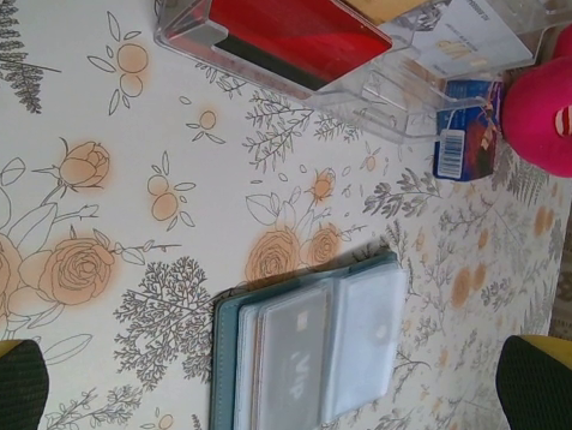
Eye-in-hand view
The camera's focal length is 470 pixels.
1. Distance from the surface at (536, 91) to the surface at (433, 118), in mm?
Roughly 120 mm in a straight line.
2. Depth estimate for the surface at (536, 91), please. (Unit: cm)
Somewhere near 40.0 cm.
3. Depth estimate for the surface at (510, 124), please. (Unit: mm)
Roughly 432 mm.
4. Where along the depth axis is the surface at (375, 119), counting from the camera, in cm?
The camera is 29.3 cm from the surface at (375, 119).
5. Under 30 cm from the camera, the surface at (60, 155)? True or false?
True.
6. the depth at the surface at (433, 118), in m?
0.350 m from the camera.
